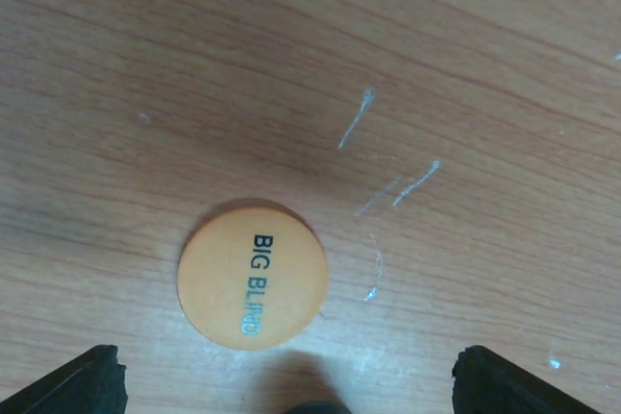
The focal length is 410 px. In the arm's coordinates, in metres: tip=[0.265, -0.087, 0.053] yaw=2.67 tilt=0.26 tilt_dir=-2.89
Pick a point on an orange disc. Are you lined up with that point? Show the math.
Orange disc: pixel (251, 274)
Where the gripper would land: (265, 298)
Offset right in the picture: about -0.005 m
Offset up in the picture: about 0.009 m
Picture right, in the arm's axes = (cos(yaw), sin(yaw)) = (cos(2.67), sin(2.67)) = (-0.891, 0.454)
Picture up, in the arm's axes = (-sin(yaw), cos(yaw)) = (-0.454, -0.891)
Move = offset right * picture right + offset up * picture up = -0.005 * (-0.891, 0.454) + 0.009 * (-0.454, -0.891) = (0.000, -0.010) m
New position = tip + move = (0.265, -0.087) + (0.000, -0.010) = (0.265, -0.097) m
Distance to move = sqrt(0.000^2 + (-0.010)^2) = 0.010 m
Lined up (within 0.02 m)? 0.010 < 0.02, so yes
